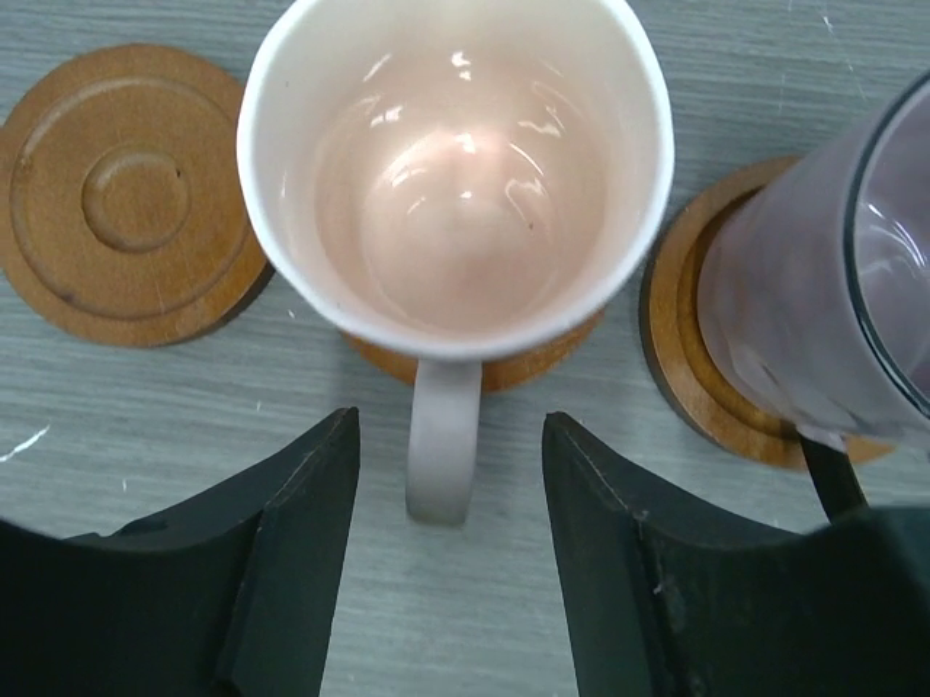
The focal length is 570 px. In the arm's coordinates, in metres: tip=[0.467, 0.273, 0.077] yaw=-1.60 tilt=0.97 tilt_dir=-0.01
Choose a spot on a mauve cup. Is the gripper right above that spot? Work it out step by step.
Mauve cup: at (815, 283)
Spot straight below the gripper: (448, 423)
Offset right in the picture ≈ 0.080 m
Offset up in the picture ≈ 0.030 m
Picture right, in the arm's axes = (cos(yaw), sin(yaw)) = (cos(-1.60), sin(-1.60)) = (-0.029, -1.000)
Picture up, in the arm's axes = (-sin(yaw), cos(yaw)) = (1.000, -0.029)
Move = offset right · picture right + offset up · picture up = 0.080 · (-0.029, -1.000) + 0.030 · (1.000, -0.029) = (0.028, -0.081) m
Goal = tip + move = (0.467, 0.273) + (0.028, -0.081) = (0.495, 0.192) m
Distance to move = √(0.028² + (-0.081)²) = 0.086 m
Lined up (within 0.02 m)? 0.086 ≥ 0.02, so no
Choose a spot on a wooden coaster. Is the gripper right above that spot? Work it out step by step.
Wooden coaster: at (504, 373)
Spot straight below the gripper: (448, 423)
Offset right in the picture ≈ 0.018 m
Offset up in the picture ≈ 0.017 m
Picture right, in the arm's axes = (cos(yaw), sin(yaw)) = (cos(-1.60), sin(-1.60)) = (-0.029, -1.000)
Picture up, in the arm's axes = (-sin(yaw), cos(yaw)) = (1.000, -0.029)
Move = offset right · picture right + offset up · picture up = 0.018 · (-0.029, -1.000) + 0.017 · (1.000, -0.029) = (0.016, -0.018) m
Goal = tip + move = (0.467, 0.273) + (0.016, -0.018) = (0.483, 0.255) m
Distance to move = √(0.016² + (-0.018)²) = 0.024 m
Lined up (within 0.02 m)? 0.024 ≥ 0.02, so no
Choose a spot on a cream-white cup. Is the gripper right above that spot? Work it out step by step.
Cream-white cup: at (321, 50)
Spot straight below the gripper: (448, 423)
Offset right in the picture ≈ -0.024 m
Offset up in the picture ≈ 0.077 m
Picture right, in the arm's axes = (cos(yaw), sin(yaw)) = (cos(-1.60), sin(-1.60)) = (-0.029, -1.000)
Picture up, in the arm's axes = (-sin(yaw), cos(yaw)) = (1.000, -0.029)
Move = offset right · picture right + offset up · picture up = -0.024 · (-0.029, -1.000) + 0.077 · (1.000, -0.029) = (0.078, 0.022) m
Goal = tip + move = (0.467, 0.273) + (0.078, 0.022) = (0.545, 0.295) m
Distance to move = √(0.078² + 0.022²) = 0.081 m
Lined up (within 0.02 m)? 0.081 ≥ 0.02, so no
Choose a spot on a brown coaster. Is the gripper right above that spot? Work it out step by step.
Brown coaster: at (131, 247)
Spot straight below the gripper: (448, 423)
Offset right in the picture ≈ -0.117 m
Offset up in the picture ≈ 0.063 m
Picture right, in the arm's axes = (cos(yaw), sin(yaw)) = (cos(-1.60), sin(-1.60)) = (-0.029, -1.000)
Picture up, in the arm's axes = (-sin(yaw), cos(yaw)) = (1.000, -0.029)
Move = offset right · picture right + offset up · picture up = -0.117 · (-0.029, -1.000) + 0.063 · (1.000, -0.029) = (0.066, 0.115) m
Goal = tip + move = (0.467, 0.273) + (0.066, 0.115) = (0.533, 0.388) m
Distance to move = √(0.066² + 0.115²) = 0.133 m
Lined up (within 0.02 m)? 0.133 ≥ 0.02, so no
